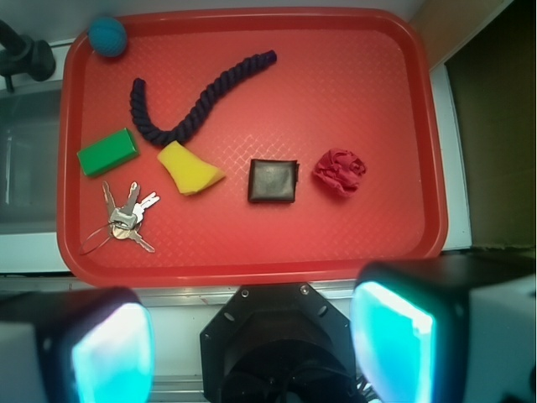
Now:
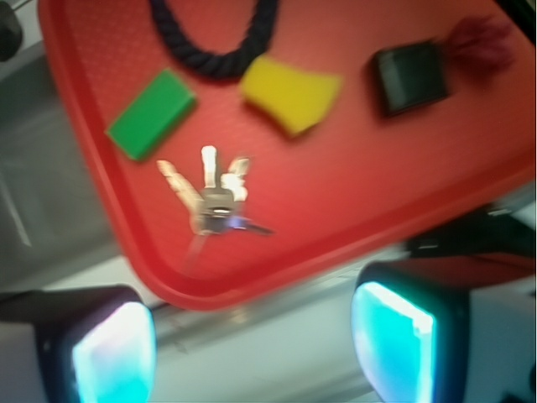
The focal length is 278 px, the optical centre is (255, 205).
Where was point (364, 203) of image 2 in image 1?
[221, 253]
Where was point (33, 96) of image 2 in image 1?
[46, 113]
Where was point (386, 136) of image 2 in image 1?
[250, 214]
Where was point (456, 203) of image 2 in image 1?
[279, 274]
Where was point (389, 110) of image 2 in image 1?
[250, 198]
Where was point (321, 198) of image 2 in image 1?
[194, 240]
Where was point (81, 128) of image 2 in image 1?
[64, 145]
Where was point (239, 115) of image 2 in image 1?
[159, 170]
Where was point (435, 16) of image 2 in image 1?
[315, 145]
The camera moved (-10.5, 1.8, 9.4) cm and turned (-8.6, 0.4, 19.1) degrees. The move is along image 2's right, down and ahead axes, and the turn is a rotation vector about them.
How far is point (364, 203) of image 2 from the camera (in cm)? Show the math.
Same point in image 1: (221, 253)
Lens distortion: small
Without the rotation = (221, 253) rotated by (8.6, -0.4, -19.1) degrees = (230, 220)
Shift in x = 230 - 364 = -134 px
Pixels from centre = 230 - 255 = -25 px
Depth = (focal length * move right - pixels from centre * move ahead) / shift = (278 * (-10.5) - (-25) * 9.4) / (-134) = (-2919 - (-235)) / (-134) = -2684 / (-134) = 20.0 cm
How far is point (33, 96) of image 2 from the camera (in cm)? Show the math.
Same point in image 1: (46, 113)
Lens distortion: too large to triangulate
Depth by eye: about 19.5 cm
